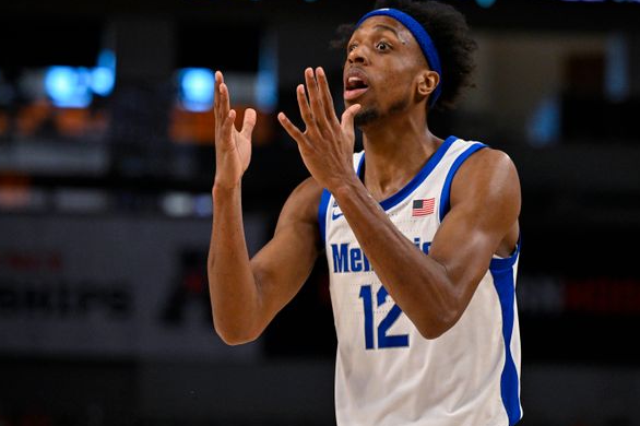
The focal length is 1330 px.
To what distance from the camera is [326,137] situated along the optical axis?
131 inches

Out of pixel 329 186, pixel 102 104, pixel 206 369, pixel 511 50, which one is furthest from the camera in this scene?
pixel 511 50

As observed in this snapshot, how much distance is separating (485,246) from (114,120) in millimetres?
13622

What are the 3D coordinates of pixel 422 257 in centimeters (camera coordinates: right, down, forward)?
(25, 11, 326)

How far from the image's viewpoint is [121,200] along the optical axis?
56.5 ft

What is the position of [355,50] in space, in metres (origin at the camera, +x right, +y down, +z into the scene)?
(0.10, -0.46, 3.80)

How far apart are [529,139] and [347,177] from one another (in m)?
17.8

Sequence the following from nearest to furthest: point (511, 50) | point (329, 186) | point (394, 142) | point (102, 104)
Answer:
point (329, 186)
point (394, 142)
point (102, 104)
point (511, 50)

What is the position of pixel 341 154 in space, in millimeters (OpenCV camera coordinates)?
(53, -146, 3331)

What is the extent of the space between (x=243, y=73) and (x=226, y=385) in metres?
5.79

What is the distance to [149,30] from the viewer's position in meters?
20.8

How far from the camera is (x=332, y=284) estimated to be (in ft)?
12.6

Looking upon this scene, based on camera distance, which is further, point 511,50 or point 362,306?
point 511,50

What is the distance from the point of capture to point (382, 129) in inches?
152

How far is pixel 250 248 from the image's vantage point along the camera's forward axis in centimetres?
1655

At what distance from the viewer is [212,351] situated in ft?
57.1

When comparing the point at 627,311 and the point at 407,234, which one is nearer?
the point at 407,234

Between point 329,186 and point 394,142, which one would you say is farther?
point 394,142

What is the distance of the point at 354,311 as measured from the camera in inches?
148

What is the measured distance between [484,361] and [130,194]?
14.0 metres

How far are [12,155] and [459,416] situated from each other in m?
13.8

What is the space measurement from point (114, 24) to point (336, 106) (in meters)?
6.36

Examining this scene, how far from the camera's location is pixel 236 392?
20626 millimetres
